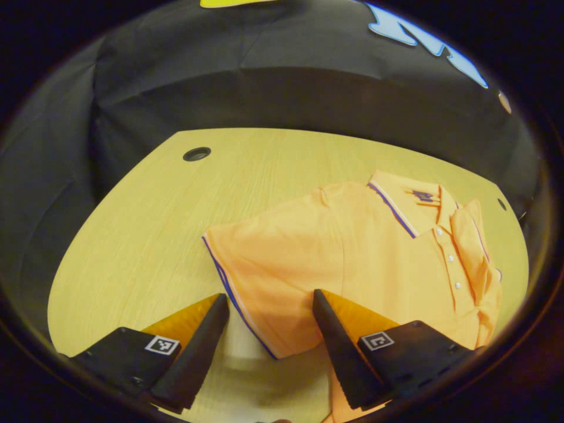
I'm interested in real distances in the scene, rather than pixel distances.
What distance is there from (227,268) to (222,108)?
43.6 centimetres

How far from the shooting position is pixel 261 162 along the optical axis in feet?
0.998

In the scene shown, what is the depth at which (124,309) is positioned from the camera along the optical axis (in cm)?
11.4

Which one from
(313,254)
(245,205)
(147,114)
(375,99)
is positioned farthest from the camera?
(147,114)

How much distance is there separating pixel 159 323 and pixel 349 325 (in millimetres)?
116

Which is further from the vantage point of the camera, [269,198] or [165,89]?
[165,89]

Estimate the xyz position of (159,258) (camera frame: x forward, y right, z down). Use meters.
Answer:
(0.166, -0.132, 0.057)

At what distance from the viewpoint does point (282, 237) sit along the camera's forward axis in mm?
193

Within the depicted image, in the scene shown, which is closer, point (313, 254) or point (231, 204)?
point (313, 254)

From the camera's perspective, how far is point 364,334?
75 mm

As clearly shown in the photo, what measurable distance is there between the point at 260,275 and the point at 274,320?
4.8cm

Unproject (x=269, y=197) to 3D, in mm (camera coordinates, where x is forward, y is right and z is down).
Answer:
(241, -15, -21)

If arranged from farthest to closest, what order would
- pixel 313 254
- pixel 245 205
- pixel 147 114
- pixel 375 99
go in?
1. pixel 147 114
2. pixel 375 99
3. pixel 245 205
4. pixel 313 254

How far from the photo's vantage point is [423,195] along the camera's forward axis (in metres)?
0.259

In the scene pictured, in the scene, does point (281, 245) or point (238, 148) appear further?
point (238, 148)

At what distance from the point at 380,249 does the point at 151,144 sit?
2.256ft

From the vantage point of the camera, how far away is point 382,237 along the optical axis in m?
0.194

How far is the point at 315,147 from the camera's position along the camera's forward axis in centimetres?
35.6

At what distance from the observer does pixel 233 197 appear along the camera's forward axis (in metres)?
0.240

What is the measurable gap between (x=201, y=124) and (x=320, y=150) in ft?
1.083

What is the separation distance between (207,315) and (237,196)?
0.174 metres

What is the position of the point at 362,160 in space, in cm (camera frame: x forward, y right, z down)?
(32.9, 15.7, -11.3)

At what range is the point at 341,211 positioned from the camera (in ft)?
0.736
